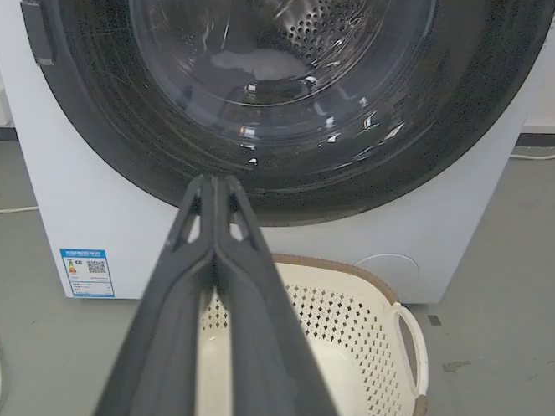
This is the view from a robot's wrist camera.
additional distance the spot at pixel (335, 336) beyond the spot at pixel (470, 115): 21.3 centimetres
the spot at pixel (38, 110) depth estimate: 43.6 centimetres
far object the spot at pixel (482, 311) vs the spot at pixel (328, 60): the spot at pixel (482, 311)
